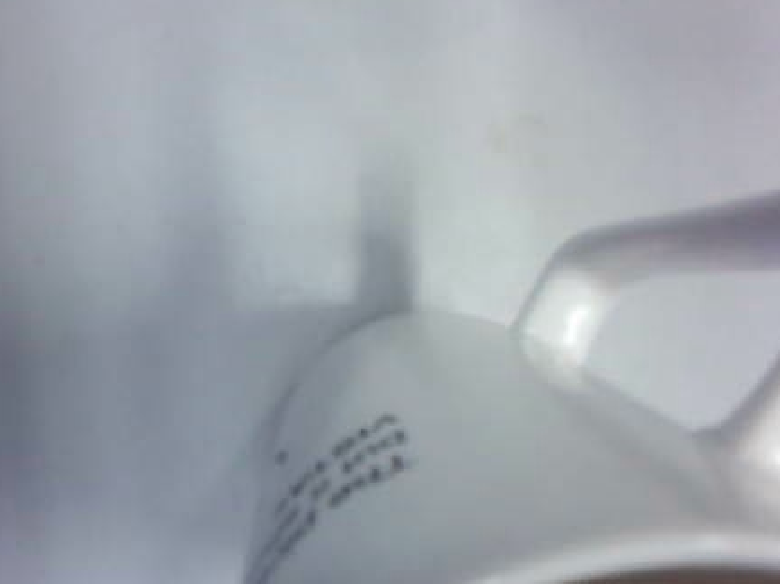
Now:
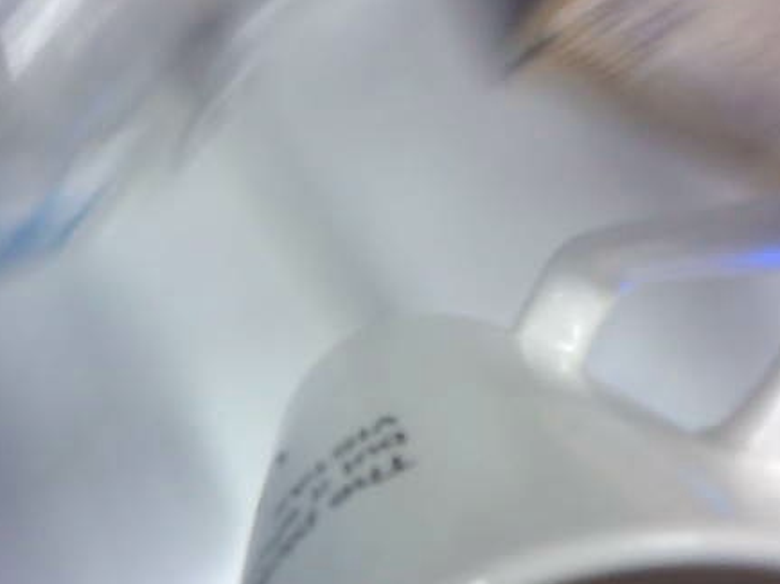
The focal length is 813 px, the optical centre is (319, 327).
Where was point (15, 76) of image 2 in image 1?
out of view
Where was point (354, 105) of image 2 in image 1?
out of view
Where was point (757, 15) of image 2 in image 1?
out of view
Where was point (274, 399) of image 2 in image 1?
[733, 160]
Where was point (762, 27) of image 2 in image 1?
out of view
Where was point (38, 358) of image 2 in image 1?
[493, 17]
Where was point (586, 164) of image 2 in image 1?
out of view
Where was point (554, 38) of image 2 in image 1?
out of view
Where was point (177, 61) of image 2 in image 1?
out of view
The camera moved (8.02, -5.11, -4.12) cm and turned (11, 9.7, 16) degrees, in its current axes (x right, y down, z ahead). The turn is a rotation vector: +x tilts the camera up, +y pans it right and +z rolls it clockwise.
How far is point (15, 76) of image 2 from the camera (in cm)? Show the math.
In image 1: out of view, so can't triangulate
Depth ≈ 19.2 cm
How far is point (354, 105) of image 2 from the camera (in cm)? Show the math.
In image 1: out of view, so can't triangulate
Depth ≈ 33.7 cm
